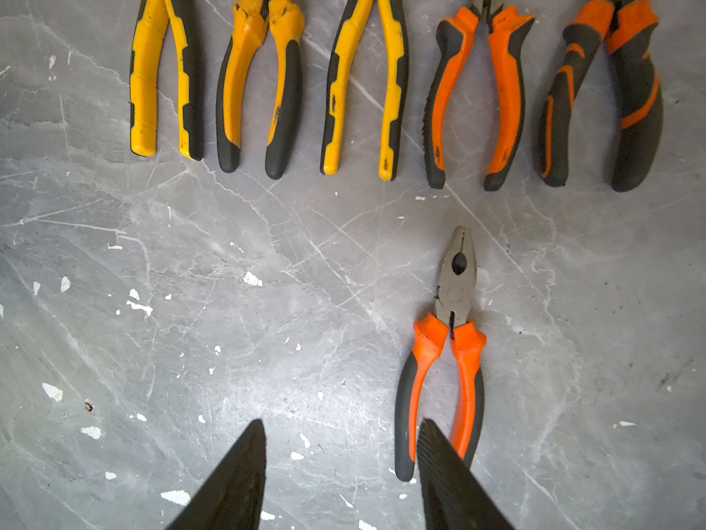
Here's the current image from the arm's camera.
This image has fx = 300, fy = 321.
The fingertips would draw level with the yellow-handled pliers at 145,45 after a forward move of 19.2 cm.
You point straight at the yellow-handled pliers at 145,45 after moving 13.8 cm to the left and 12.5 cm up.
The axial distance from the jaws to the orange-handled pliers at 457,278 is 10.0 cm.
